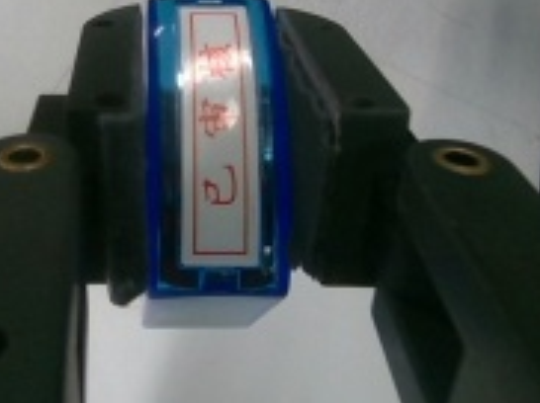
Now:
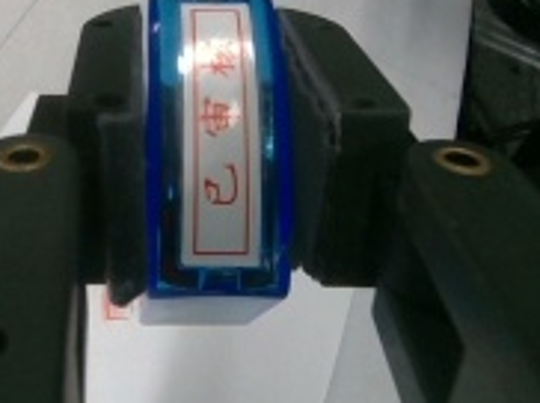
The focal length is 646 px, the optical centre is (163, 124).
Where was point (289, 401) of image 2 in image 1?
out of view
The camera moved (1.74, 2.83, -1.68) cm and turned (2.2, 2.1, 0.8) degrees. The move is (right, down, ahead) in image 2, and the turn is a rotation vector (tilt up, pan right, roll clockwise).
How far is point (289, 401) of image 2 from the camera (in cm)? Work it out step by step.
Same point in image 1: out of view, so can't triangulate
Estimated depth ≈ 21.4 cm
